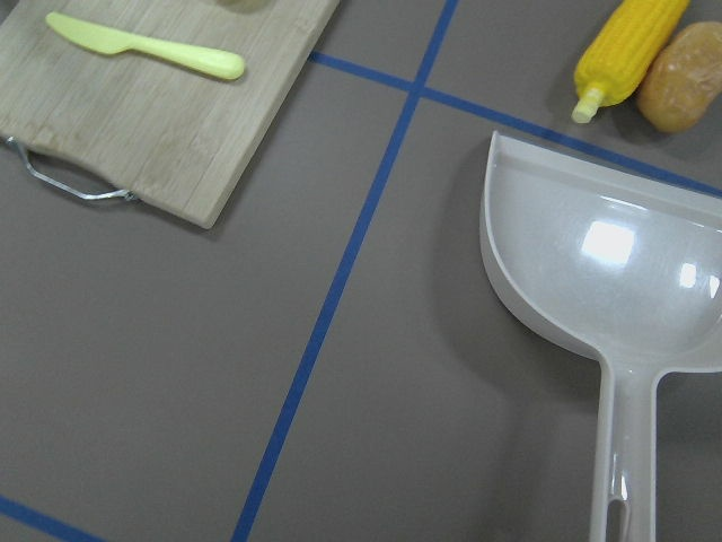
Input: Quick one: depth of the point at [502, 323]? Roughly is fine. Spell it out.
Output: Three hundred ninety-six millimetres.
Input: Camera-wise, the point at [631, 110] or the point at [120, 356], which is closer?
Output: The point at [120, 356].
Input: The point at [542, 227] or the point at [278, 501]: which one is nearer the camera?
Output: The point at [278, 501].
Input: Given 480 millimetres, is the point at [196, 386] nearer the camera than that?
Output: Yes.
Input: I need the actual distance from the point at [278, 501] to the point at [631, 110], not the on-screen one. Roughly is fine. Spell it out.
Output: Four hundred twenty millimetres.
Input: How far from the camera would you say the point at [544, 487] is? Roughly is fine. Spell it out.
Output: Three hundred sixty-six millimetres.
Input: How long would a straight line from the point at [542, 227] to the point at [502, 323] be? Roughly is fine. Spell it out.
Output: Eighty-five millimetres.
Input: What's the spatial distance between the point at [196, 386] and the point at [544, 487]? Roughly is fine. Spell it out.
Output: Two hundred fifty-six millimetres.
